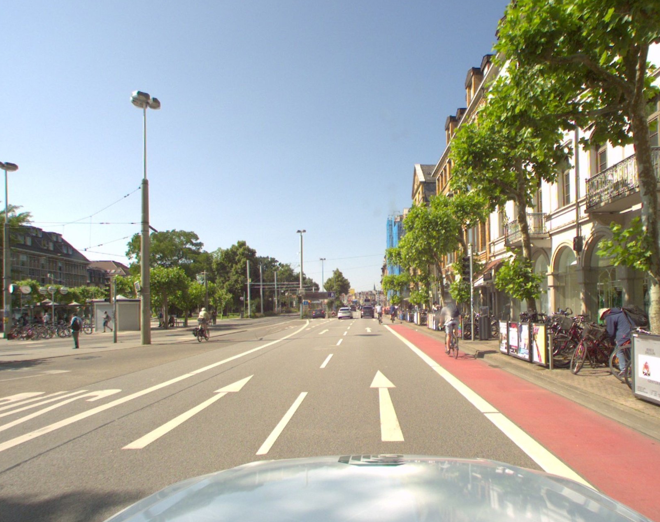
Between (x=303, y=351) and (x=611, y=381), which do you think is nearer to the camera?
(x=611, y=381)

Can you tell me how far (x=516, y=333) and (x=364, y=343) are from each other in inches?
281

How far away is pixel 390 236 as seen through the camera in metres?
77.0

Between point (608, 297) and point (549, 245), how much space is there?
3.51m

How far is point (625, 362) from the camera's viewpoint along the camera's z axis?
5.78 meters

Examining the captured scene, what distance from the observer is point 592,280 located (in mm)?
14561

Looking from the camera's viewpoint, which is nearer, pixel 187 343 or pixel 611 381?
pixel 611 381

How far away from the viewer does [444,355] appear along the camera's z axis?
1183cm

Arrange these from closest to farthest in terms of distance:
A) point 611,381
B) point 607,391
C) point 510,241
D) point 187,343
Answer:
point 607,391 → point 611,381 → point 510,241 → point 187,343

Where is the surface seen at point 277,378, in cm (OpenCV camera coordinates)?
(-115, 260, 883)

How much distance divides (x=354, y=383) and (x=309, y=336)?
50.5 ft

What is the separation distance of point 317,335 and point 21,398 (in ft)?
51.0

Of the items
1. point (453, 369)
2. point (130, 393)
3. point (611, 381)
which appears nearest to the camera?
point (611, 381)

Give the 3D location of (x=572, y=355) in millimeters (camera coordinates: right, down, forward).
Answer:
(5114, 1963, 7825)

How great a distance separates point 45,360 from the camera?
49.4ft

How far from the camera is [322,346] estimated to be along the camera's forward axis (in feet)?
50.7

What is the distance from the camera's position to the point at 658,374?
4.94 metres

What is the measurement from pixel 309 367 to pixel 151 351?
9.48 m

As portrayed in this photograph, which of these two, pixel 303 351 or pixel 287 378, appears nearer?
pixel 287 378

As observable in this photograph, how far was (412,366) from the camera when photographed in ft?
32.1

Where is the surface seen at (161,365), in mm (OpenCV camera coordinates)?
(-5019, 3142, 12265)

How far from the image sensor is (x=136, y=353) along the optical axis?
16.2m

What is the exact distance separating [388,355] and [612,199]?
8096 millimetres
